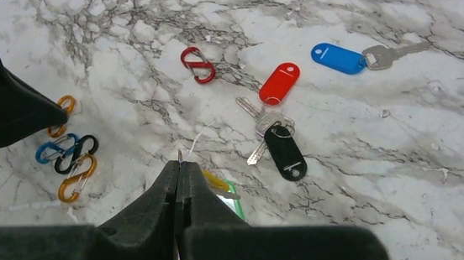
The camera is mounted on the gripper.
Would a 4 centimetres slot accommodate the red tag at (283, 78) widthwise? (yes/no)
Answer:
Yes
what length is the blue key at (334, 57)
Answer in cm.
Answer:
4.8 centimetres
Can you measure the red clip at (192, 65) to the blue key at (334, 57) (cm)?
Answer:
13.5 centimetres
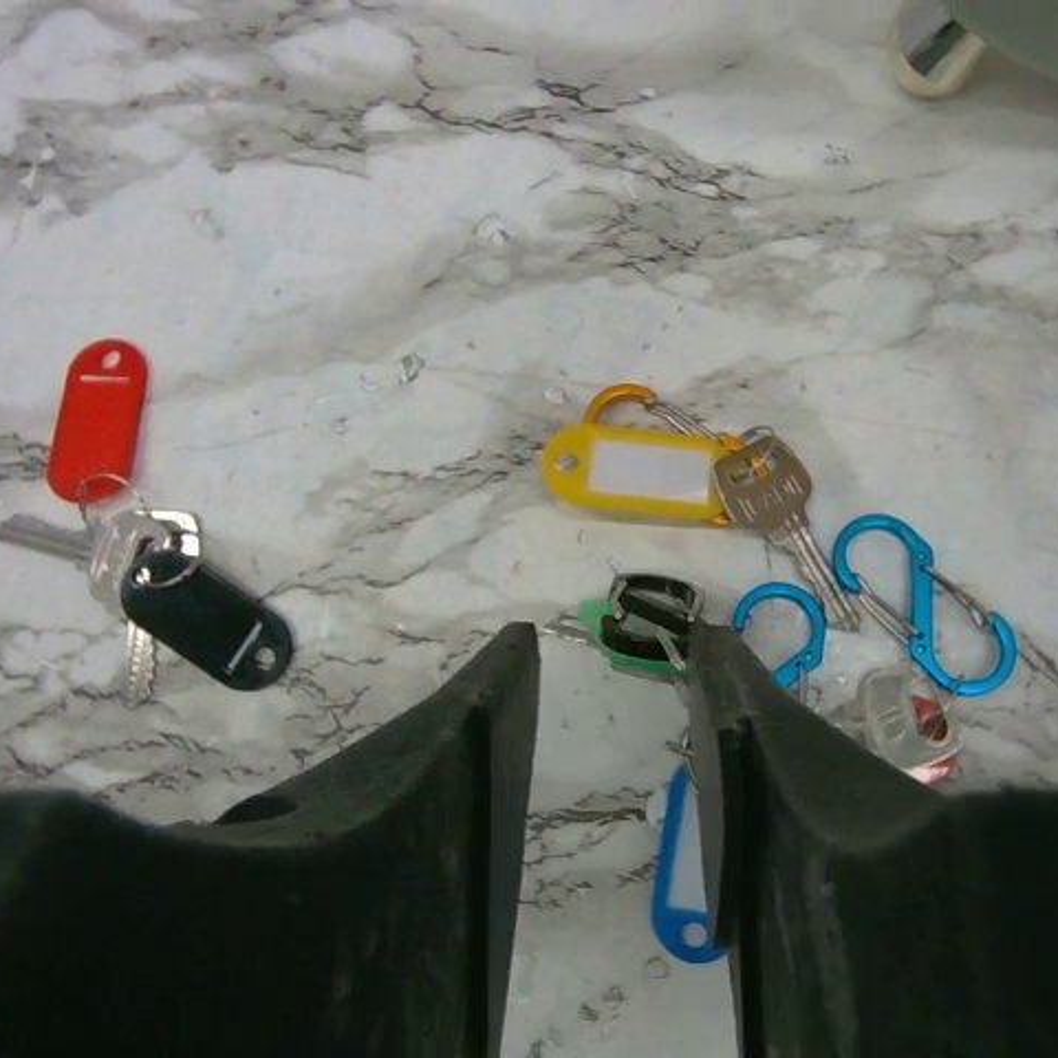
Would a 1 centimetre slot accommodate the black oblong plastic tag at (186, 605) widthwise? (yes/no)
Answer:
No
what length is the black oblong plastic tag at (186, 605)
Answer in cm.
Answer:
4.9 centimetres
Can you measure the black oblong plastic tag at (186, 605) to the red tag at (106, 380) (cm)?
Answer:
7.2 centimetres
